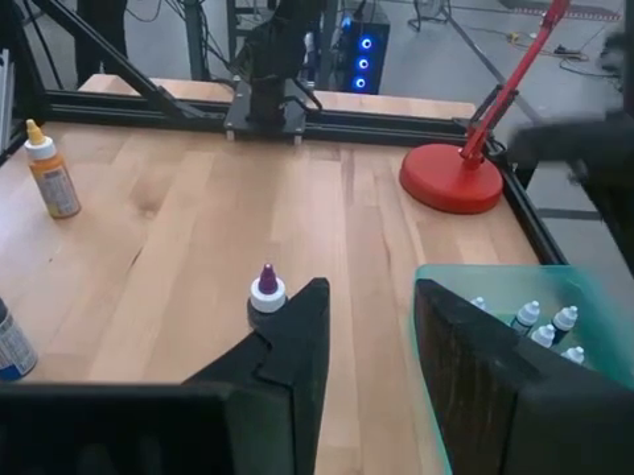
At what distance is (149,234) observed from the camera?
51.3 centimetres

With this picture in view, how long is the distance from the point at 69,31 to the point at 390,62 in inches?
122.48

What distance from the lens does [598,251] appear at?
1.87 meters

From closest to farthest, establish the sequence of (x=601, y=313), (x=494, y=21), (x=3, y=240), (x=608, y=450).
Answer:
(x=608, y=450), (x=601, y=313), (x=3, y=240), (x=494, y=21)

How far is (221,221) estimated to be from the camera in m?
0.54

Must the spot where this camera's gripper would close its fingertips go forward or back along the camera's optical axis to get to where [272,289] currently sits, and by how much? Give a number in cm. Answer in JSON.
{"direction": "forward", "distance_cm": 22.5}

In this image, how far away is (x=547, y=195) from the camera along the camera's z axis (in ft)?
7.12

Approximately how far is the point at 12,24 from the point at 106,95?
153mm

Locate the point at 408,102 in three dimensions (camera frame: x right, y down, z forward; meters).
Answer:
(0.180, -0.265, 0.835)

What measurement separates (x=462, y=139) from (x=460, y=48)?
11.714ft

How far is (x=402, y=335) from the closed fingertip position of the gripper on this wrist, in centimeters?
34.0

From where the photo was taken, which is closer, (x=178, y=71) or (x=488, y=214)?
(x=488, y=214)

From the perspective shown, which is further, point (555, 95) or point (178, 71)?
point (555, 95)

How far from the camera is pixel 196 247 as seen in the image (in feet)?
1.65

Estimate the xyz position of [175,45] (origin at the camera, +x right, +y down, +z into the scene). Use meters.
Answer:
(-0.884, -1.199, 2.680)

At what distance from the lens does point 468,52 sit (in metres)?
3.73

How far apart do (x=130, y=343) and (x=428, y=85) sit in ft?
10.18

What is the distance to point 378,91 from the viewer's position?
2.82m

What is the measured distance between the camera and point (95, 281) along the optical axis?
45.4 cm

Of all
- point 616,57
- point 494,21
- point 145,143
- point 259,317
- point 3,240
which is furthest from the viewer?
point 494,21

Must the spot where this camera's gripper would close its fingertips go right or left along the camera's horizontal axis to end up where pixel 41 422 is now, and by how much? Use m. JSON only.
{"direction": "left", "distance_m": 0.035}

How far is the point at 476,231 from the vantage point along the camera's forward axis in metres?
0.56

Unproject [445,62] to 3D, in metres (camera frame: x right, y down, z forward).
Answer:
(1.049, -1.423, 3.453)

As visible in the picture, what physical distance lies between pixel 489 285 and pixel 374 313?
12.0 centimetres

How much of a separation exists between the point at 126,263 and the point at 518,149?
1.354ft

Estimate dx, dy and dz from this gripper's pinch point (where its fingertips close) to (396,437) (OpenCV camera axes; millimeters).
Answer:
(54, 148, 245)
